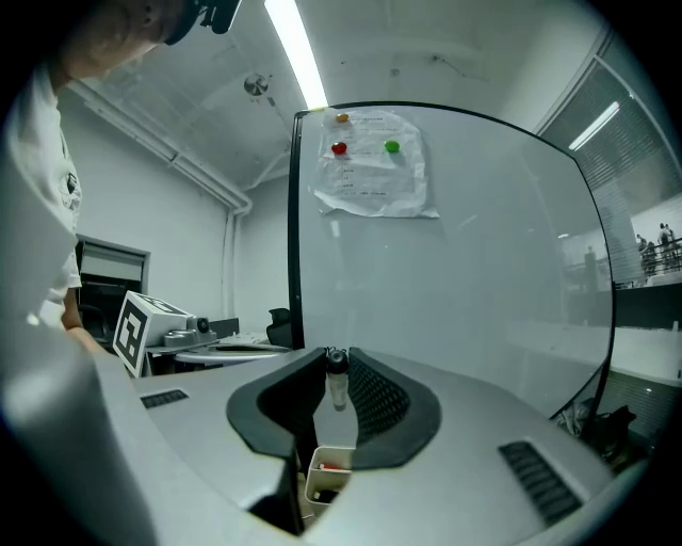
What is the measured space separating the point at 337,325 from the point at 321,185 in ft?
0.793

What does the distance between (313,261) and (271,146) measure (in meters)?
2.921

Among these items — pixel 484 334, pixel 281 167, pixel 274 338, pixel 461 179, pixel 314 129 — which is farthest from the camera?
pixel 281 167

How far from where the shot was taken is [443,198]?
24.1 centimetres

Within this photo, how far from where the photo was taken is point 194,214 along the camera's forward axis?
170.6 cm

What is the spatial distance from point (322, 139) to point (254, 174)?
9.725ft

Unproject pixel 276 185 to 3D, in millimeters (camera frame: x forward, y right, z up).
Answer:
(2563, -1130, 1531)

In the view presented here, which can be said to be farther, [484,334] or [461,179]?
[461,179]

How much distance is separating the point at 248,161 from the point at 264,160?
28.3 cm

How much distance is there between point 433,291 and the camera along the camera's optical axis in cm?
22.6

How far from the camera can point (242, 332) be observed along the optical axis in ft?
7.279

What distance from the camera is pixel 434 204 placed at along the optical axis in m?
0.240

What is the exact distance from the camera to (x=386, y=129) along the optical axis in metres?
0.273

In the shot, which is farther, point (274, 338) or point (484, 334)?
point (274, 338)

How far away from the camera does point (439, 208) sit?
0.786ft

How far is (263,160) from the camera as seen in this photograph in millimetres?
2333

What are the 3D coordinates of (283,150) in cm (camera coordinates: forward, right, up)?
(218.0, -90.8, 194.7)
